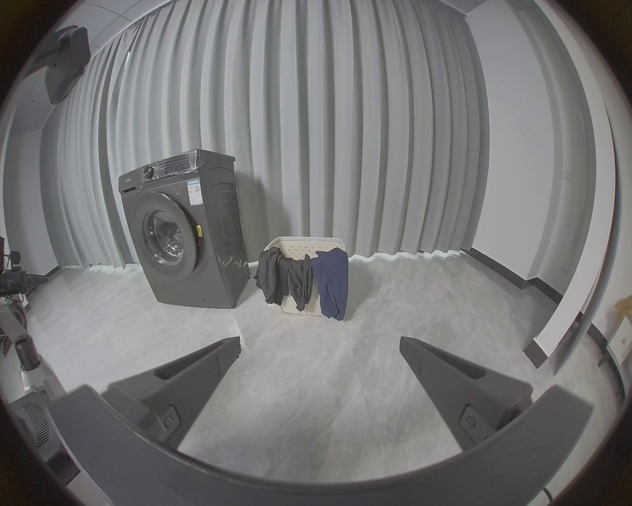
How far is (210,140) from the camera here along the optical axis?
95.4 cm

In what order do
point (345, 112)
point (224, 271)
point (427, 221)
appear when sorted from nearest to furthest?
1. point (224, 271)
2. point (345, 112)
3. point (427, 221)

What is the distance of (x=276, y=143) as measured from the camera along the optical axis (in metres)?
1.076

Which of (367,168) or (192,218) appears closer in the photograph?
(192,218)

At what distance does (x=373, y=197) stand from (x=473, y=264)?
1.235 meters

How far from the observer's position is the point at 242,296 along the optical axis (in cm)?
101.3

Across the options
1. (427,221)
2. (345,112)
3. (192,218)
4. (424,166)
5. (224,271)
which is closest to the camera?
(192,218)

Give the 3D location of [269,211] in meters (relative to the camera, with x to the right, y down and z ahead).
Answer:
(-0.344, -0.302, 1.210)

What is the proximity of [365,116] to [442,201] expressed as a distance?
3.136 feet

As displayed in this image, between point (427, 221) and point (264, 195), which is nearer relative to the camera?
point (264, 195)

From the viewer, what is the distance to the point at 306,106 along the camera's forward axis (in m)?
0.961

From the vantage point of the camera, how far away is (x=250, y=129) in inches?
40.31

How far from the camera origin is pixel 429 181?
1.177 metres

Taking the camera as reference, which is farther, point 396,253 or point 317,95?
point 396,253

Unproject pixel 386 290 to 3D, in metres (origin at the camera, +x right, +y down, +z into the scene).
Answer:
(0.461, 0.244, 1.060)

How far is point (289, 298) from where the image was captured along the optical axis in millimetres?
821

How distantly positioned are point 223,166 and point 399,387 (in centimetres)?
129.0

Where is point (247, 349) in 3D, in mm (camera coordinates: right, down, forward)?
(-308, 430, 672)

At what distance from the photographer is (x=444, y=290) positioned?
1008 mm

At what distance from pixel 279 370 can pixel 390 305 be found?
681 mm

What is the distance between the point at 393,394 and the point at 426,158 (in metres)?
1.538

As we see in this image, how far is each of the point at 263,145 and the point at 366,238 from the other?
104.6 centimetres

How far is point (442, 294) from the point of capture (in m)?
0.968
